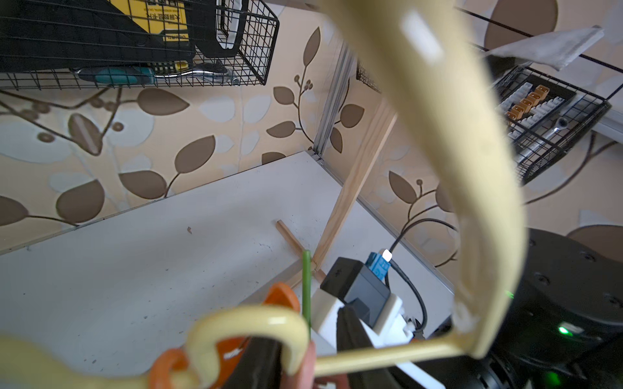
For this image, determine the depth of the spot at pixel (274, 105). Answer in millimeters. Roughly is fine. The camera is 588 mm from the spot at pixel (274, 105).
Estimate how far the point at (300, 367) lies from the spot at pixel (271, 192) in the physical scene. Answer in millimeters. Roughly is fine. Best guess: 563 mm.
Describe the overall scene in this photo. A tilted view shows a pale work surface in the corner of a room with leaf-patterned wallpaper. Black baskets holding various items hang on the walls, and a wooden stick, plugged-in electronics and cables are near the corner. Blurry cream-coloured and orange parts fill much of the foreground.
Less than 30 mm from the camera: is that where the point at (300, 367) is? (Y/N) N.
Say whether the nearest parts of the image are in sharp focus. No, they are blurry.
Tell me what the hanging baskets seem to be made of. They seem to be made of black metal wire.
